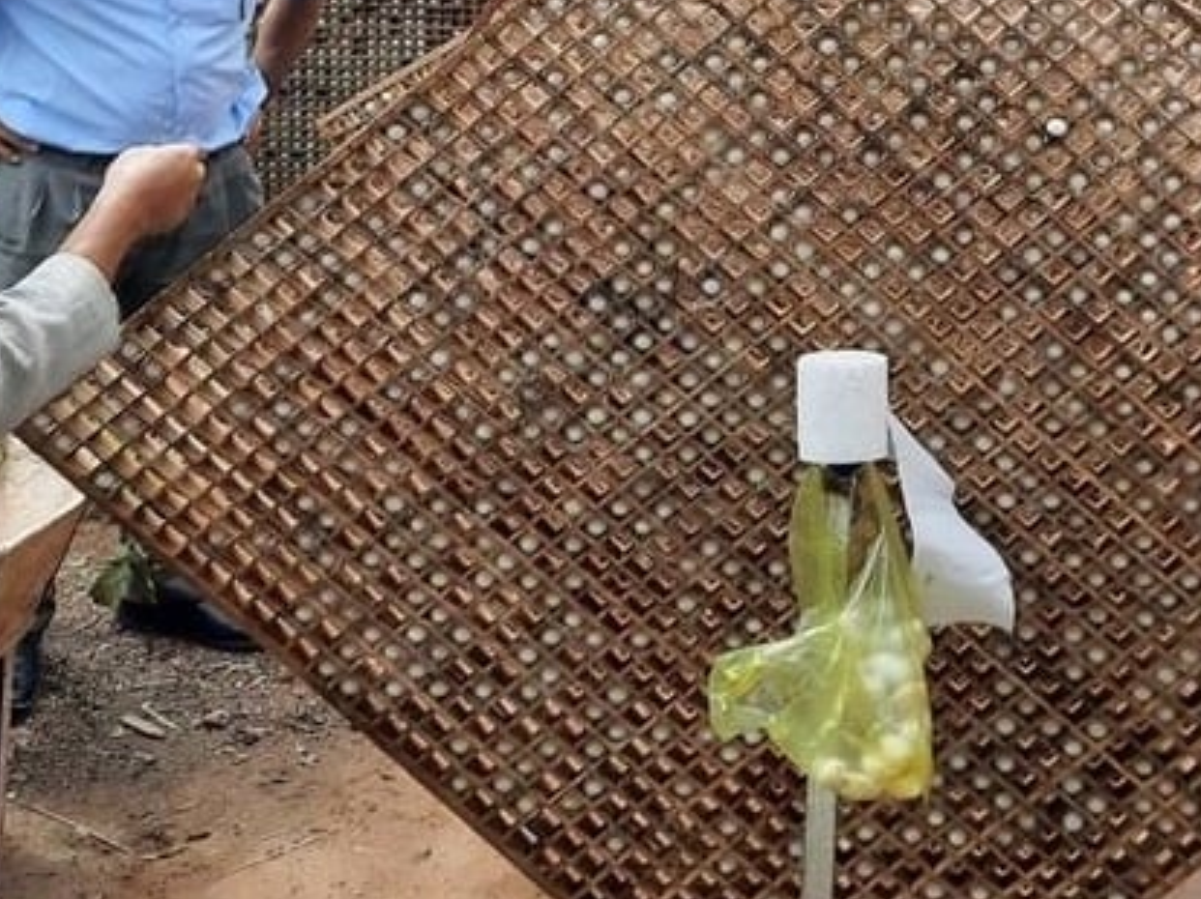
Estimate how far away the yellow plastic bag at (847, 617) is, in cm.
224.4
